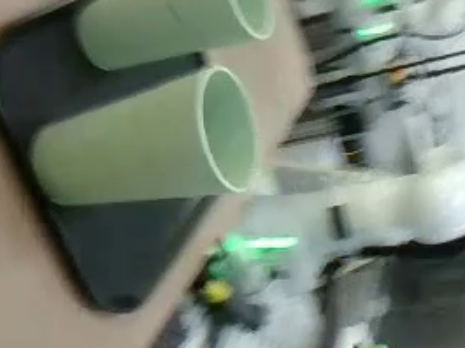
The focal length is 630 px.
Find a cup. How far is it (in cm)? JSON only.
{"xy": [179, 139], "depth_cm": 39.6}
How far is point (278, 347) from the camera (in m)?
1.117
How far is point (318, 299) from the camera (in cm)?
131.6
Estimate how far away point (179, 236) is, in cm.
63.1
